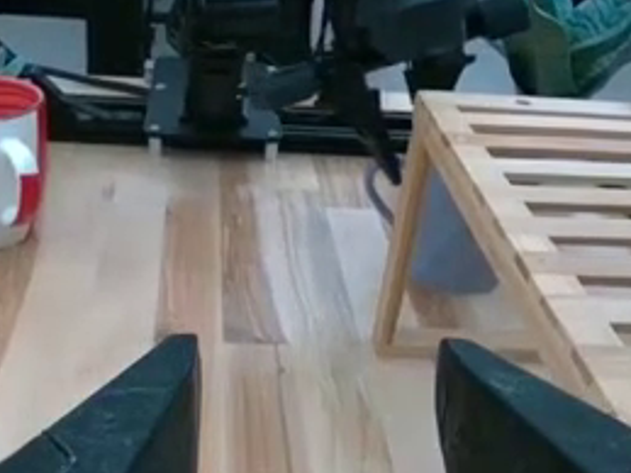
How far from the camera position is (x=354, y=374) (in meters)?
0.501

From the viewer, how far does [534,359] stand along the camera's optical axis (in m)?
0.530

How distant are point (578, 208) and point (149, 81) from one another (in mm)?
586

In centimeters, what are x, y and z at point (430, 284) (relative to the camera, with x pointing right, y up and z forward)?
(8.3, -3.5, 59.3)

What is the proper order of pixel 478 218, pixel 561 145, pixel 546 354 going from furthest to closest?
pixel 561 145
pixel 478 218
pixel 546 354

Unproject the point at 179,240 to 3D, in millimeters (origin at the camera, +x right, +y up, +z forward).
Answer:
(-108, -3, 619)

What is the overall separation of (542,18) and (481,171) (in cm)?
29.0

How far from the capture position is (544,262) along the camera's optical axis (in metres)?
0.299

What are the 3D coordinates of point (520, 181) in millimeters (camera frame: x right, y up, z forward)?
(91, 25, 365)

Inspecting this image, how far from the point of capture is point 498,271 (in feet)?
1.033

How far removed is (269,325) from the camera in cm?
53.4

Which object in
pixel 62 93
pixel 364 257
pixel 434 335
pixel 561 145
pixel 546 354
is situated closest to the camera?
pixel 546 354

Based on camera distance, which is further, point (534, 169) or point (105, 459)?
point (534, 169)

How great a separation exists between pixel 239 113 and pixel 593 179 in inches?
17.89

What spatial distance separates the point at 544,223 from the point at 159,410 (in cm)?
27.0

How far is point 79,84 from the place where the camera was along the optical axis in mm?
850

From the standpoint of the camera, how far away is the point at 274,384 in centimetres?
48.2

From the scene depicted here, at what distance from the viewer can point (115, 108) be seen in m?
0.795

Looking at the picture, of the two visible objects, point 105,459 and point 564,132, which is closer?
point 105,459

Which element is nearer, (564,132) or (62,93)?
(564,132)

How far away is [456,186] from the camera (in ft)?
1.225

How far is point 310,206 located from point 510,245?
391mm
